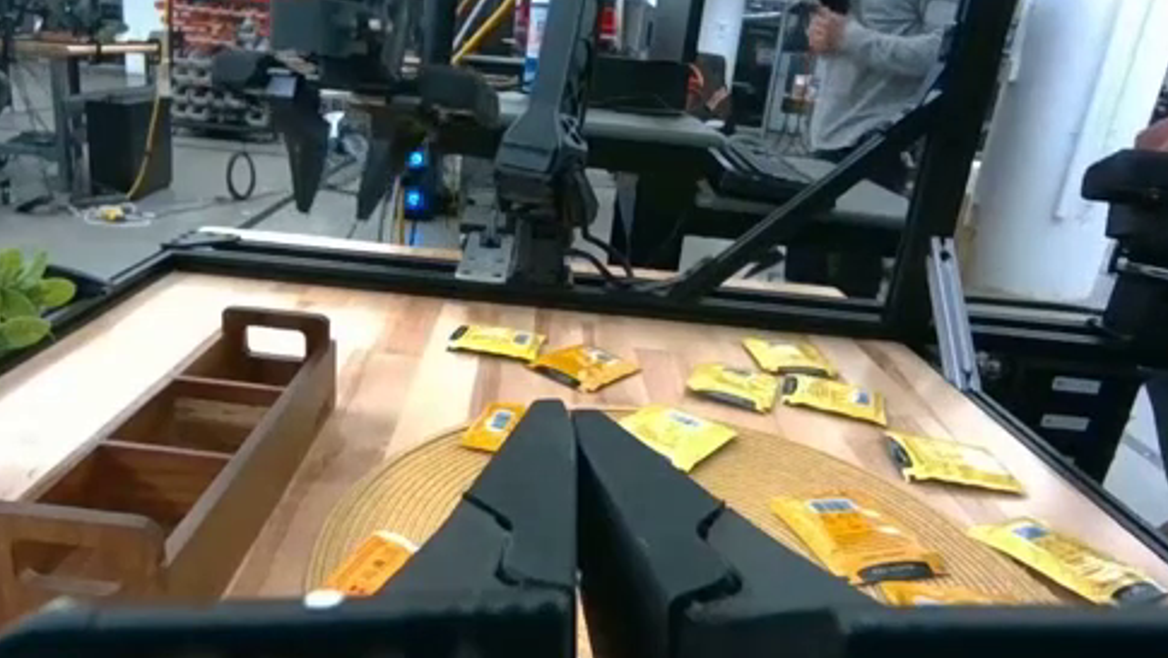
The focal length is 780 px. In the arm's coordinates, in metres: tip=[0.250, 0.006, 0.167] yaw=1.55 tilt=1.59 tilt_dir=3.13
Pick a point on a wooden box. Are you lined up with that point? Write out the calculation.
Wooden box: at (133, 526)
Going straight down, the gripper lands: below the image
Error right in the image ≈ -0.143 m
Error up in the image ≈ 0.156 m
Image right, in the arm's axes = (cos(yaw), sin(yaw)) = (cos(1.55), sin(1.55)) = (0.021, 1.000)
Image up, in the arm's axes = (-sin(yaw), cos(yaw)) = (-1.000, 0.021)
Move = error right * image right + error up * image up = -0.143 * (0.021, 1.000) + 0.156 * (-1.000, 0.021) = (-0.159, -0.140) m
Target = tip + move = (0.250, 0.006) + (-0.159, -0.140) = (0.091, -0.134) m
Length of the move = sqrt((-0.159)^2 + (-0.140)^2) = 0.212 m
Lined up (within 0.02 m)? 0.212 >= 0.02, so no
